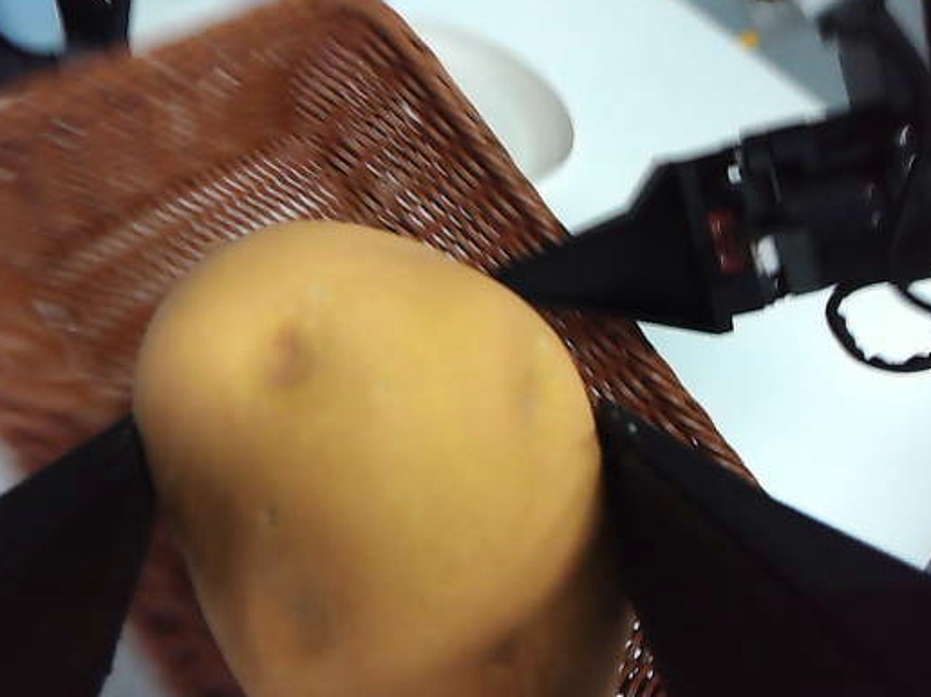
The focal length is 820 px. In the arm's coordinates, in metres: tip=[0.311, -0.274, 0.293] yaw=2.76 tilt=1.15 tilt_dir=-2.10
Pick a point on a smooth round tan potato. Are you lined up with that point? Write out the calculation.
Smooth round tan potato: at (384, 463)
Where the gripper would land if lowered vertically: (378, 430)
Error right in the image ≈ -0.008 m
Error up in the image ≈ -0.024 m
Image right, in the arm's axes = (cos(yaw), sin(yaw)) = (cos(2.76), sin(2.76)) = (-0.928, 0.372)
Image up, in the arm's axes = (-sin(yaw), cos(yaw)) = (-0.372, -0.928)
Move = error right × image right + error up × image up = -0.008 × (-0.928, 0.372) + (-0.024) × (-0.372, -0.928) = (0.016, 0.019) m
Goal = tip + move = (0.311, -0.274) + (0.016, 0.019) = (0.327, -0.255) m
Length of the move = √(0.016² + 0.019²) = 0.025 m
Lined up (within 0.02 m)? 0.025 ≥ 0.02, so no
